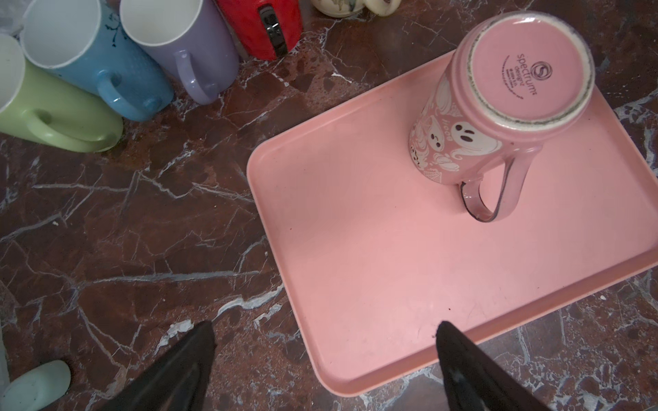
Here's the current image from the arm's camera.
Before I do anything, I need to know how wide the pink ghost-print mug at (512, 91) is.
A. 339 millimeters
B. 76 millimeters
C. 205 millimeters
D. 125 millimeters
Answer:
B
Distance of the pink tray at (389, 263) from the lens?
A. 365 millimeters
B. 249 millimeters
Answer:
B
